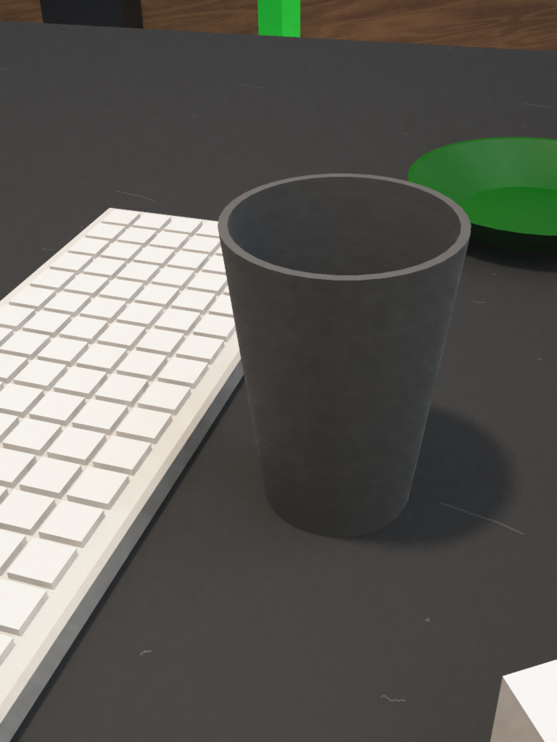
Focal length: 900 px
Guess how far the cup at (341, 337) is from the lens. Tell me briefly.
Around 26.1 cm.
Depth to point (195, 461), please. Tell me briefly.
That's 35.5 cm.
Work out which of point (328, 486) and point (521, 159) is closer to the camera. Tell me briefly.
Point (328, 486).
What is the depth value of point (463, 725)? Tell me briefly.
25.6 cm, roughly.
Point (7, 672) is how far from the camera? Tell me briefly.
Maybe 25.7 cm.
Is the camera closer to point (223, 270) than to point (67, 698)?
Nope.
